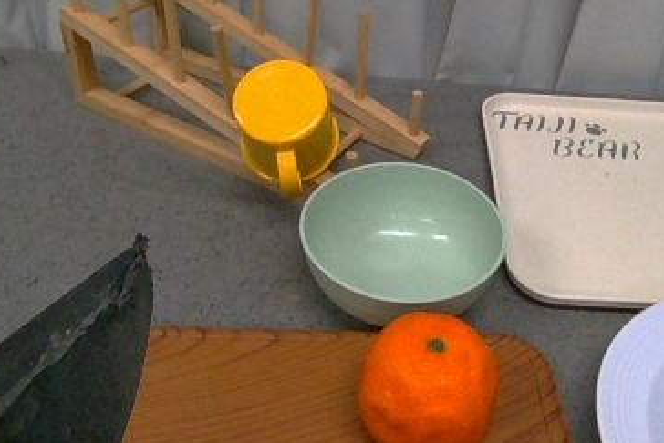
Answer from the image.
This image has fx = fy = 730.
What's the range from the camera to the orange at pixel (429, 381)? The camera is separated from the orange at pixel (429, 381) by 13.9 inches.
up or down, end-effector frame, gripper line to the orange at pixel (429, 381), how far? The up/down offset of the orange at pixel (429, 381) from the tool axis, in the gripper's frame, is 8.3 inches down.
